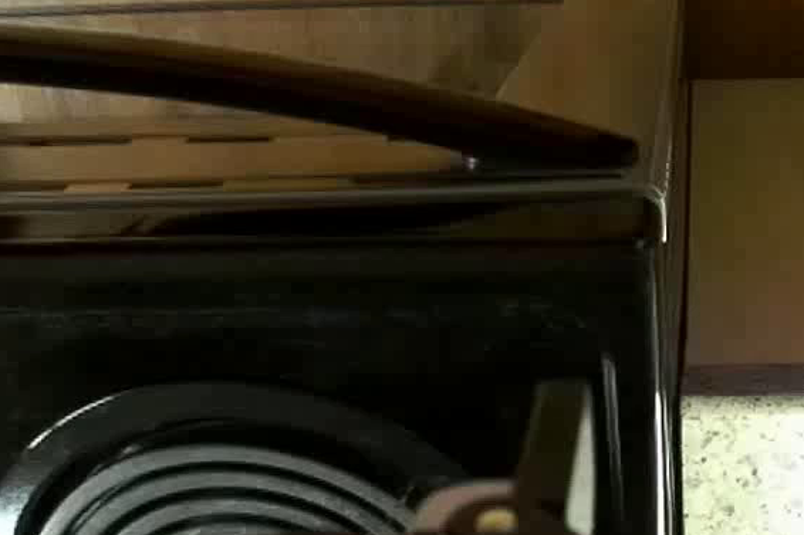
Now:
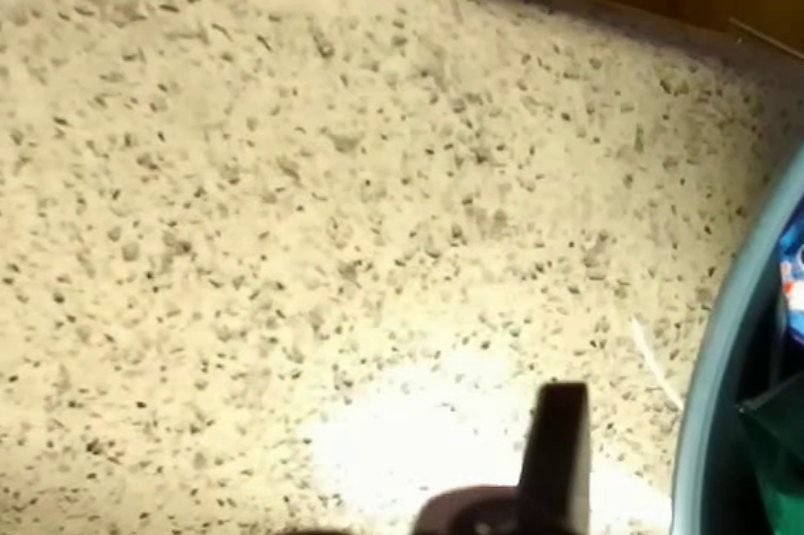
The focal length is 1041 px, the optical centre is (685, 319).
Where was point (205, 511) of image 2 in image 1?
out of view
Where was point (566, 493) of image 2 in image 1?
on the gripper
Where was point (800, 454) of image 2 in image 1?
out of view
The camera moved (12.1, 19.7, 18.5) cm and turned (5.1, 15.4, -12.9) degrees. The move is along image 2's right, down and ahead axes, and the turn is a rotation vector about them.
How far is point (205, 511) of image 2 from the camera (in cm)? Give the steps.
Match in image 1: out of view, so can't triangulate
Depth by eye ≈ 33.4 cm
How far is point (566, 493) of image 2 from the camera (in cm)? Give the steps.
Match in image 1: it moves with the camera, so can't triangulate
Depth by eye ≈ 12.6 cm
